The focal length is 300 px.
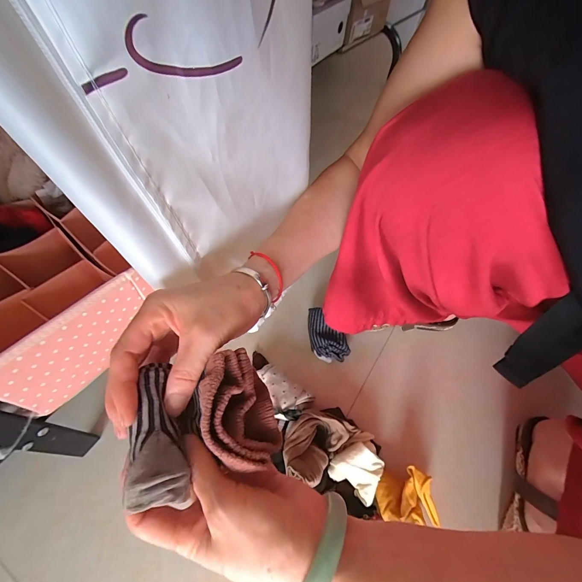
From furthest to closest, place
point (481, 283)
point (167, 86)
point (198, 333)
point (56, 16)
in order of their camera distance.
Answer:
point (481, 283) → point (198, 333) → point (167, 86) → point (56, 16)

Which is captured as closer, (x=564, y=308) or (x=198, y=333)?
(x=198, y=333)

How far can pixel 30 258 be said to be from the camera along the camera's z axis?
0.35 metres

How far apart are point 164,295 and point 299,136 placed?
17.2 centimetres

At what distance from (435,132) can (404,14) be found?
6.334 ft

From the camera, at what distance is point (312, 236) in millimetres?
299

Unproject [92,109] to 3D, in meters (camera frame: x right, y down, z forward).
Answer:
(-0.091, -0.084, 0.139)

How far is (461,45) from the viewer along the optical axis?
0.20m

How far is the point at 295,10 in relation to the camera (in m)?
0.18

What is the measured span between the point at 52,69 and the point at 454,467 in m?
0.60

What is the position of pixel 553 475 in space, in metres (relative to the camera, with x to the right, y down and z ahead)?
(0.339, 0.238, 0.389)

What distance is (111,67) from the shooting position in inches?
5.16

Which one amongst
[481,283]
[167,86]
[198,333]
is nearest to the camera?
[167,86]

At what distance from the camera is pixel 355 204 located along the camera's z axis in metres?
0.26

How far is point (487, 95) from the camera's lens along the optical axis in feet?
0.57

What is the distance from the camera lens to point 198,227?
0.24m

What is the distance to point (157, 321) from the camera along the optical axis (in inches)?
8.56

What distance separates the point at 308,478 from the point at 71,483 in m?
0.33

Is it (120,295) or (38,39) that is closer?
(38,39)

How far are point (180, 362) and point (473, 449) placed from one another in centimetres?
50.4

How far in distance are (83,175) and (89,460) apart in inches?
17.52

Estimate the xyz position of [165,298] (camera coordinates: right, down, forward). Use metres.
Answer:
(-0.093, 0.006, 0.221)

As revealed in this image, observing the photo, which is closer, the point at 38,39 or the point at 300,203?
the point at 38,39
